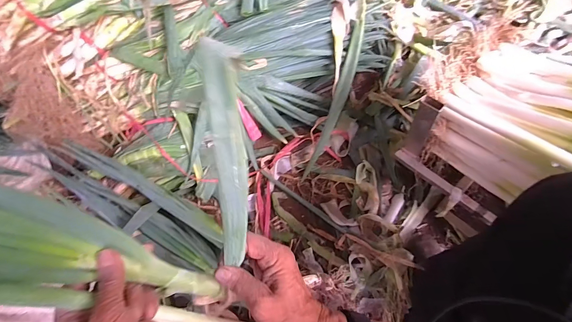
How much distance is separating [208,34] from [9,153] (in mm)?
863

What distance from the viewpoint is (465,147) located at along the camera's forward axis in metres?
0.618

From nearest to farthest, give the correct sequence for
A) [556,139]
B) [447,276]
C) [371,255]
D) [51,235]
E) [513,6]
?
[51,235] → [556,139] → [447,276] → [371,255] → [513,6]

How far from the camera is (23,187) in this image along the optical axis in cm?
99.7

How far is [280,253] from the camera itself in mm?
325

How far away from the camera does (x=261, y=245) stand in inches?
12.66

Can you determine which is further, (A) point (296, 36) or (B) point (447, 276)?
(A) point (296, 36)

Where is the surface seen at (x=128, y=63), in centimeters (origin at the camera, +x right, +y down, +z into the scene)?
(-48.0, -29.6, 94.3)

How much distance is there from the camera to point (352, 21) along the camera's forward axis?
80.0 cm

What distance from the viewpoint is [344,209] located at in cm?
85.1

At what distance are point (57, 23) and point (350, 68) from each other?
0.795 m

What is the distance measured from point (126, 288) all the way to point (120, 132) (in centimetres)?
76.1

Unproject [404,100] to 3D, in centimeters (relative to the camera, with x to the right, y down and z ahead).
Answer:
(34.5, -17.8, 90.5)

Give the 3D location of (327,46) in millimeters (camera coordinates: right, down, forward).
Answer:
(108, -302, 814)

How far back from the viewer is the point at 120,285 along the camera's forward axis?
0.286m

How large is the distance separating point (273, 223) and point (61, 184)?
2.027 feet

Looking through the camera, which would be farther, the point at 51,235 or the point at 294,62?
the point at 294,62

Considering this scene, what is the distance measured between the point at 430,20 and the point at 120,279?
1102 mm

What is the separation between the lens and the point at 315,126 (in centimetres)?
91.0

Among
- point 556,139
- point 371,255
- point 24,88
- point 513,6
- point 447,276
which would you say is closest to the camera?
point 556,139

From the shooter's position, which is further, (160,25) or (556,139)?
(160,25)

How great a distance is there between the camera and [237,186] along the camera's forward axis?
267mm

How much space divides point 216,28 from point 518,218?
853 mm
